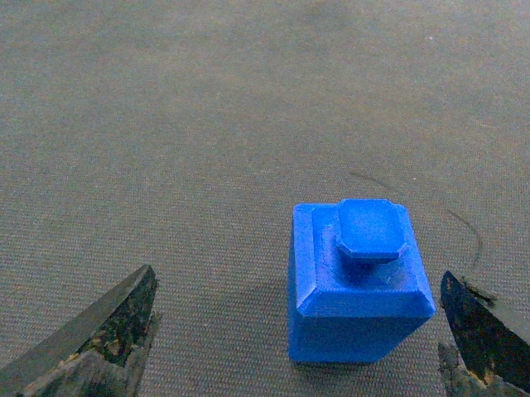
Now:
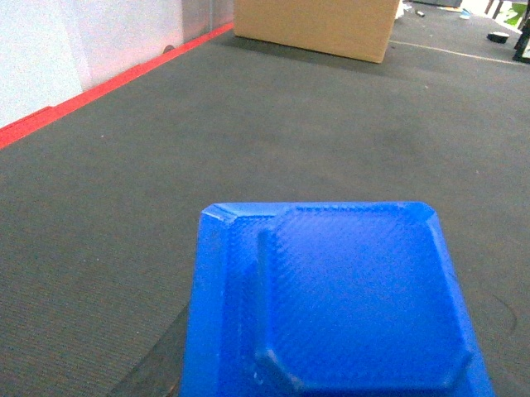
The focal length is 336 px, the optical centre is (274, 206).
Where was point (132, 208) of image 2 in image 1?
out of view
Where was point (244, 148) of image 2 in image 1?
[97, 60]
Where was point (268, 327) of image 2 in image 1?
moved
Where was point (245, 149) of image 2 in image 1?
[98, 61]
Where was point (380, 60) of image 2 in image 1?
out of view
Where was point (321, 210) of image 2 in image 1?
moved
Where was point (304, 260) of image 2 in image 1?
moved
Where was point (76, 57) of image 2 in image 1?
out of view
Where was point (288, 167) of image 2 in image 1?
[159, 76]
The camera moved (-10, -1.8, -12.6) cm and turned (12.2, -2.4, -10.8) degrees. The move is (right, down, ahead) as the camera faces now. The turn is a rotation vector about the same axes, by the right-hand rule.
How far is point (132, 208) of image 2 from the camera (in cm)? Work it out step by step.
Match in image 1: out of view, so can't triangulate
Estimated depth ≈ 37.7 cm
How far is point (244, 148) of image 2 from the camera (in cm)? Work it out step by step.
Match in image 1: (97, 60)
Lens distortion: small
With the camera's turn undone = (97, 60) rotated by (-12.2, 2.4, 10.8) degrees = (148, 115)
Disparity in x = 148 - 244 = -96 px
Pixels from centre = 148 - 274 = -126 px
Depth = (focal length × move right - pixels from centre × move ahead) / disparity = (336 × (-10) - (-126) × (-12.6)) / (-96) = (-3360 - 1587.6) / (-96) = -4947.6 / (-96) = 51.5 cm
